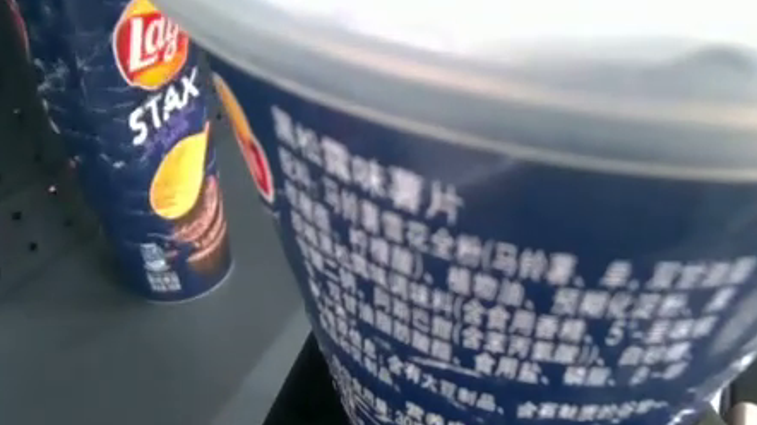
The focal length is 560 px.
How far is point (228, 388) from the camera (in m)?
0.296
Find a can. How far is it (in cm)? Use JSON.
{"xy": [122, 81], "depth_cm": 23.1}
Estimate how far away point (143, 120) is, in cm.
24.8
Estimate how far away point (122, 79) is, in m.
0.230
